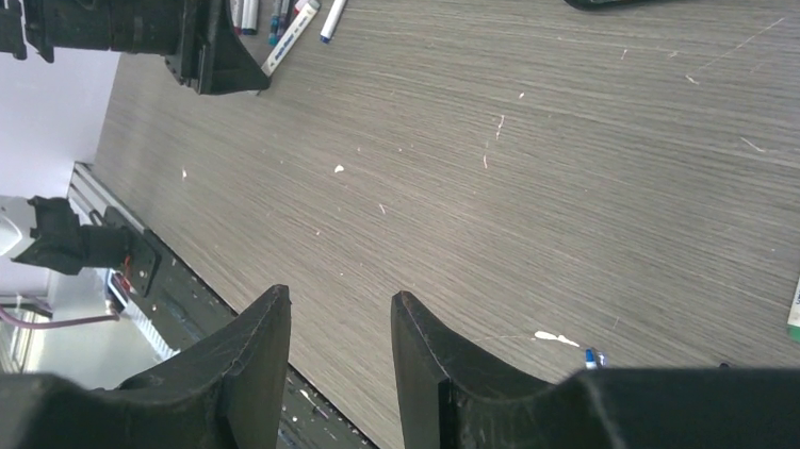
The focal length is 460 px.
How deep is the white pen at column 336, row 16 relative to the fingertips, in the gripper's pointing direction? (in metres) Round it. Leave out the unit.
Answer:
0.36
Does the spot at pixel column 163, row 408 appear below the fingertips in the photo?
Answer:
Yep
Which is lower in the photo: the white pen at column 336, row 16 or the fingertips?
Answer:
The fingertips
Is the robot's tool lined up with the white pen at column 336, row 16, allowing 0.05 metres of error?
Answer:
Nope
